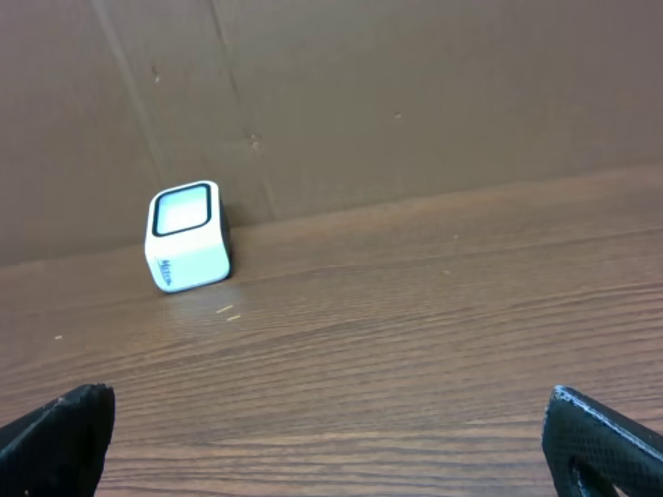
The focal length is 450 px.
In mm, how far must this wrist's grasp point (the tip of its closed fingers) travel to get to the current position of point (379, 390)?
245

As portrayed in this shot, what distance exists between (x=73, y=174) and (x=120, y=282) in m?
0.196

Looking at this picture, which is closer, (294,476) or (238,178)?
(294,476)

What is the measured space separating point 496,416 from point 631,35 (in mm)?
464

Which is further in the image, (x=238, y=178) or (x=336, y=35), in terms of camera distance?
(x=238, y=178)

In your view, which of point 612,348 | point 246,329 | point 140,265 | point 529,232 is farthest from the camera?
point 140,265

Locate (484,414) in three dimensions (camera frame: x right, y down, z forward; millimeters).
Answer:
(99, 108, 291)

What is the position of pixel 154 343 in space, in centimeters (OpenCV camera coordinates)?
(-17.5, 9.3, 43.8)

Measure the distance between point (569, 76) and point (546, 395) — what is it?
400 millimetres

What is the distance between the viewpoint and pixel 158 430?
33.6cm

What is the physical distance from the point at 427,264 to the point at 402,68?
0.800 ft

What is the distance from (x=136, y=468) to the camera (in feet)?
1.014

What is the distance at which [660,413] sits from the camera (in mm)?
266

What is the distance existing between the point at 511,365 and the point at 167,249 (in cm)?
36.5

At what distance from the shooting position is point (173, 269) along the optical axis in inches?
19.82

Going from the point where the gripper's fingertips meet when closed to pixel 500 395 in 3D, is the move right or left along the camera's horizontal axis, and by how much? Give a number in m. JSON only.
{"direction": "right", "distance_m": 0.115}

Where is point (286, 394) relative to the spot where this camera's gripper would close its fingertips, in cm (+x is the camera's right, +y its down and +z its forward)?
(-3.3, 7.7, 24.7)

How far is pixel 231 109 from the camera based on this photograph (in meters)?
0.579

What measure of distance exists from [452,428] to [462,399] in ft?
0.083

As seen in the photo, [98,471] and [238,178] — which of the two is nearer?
[98,471]

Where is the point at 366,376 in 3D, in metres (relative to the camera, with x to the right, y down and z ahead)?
(0.027, 0.097, 0.342)

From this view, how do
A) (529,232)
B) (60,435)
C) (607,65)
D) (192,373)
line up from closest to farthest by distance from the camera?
(60,435) → (192,373) → (529,232) → (607,65)

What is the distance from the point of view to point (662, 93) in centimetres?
52.3

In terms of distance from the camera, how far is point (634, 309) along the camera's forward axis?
13.56 inches

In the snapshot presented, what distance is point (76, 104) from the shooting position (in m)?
0.593

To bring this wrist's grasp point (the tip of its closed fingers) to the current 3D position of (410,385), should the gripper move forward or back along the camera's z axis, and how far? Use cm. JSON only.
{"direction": "forward", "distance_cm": 23.0}

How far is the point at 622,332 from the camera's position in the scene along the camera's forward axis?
32.8 cm
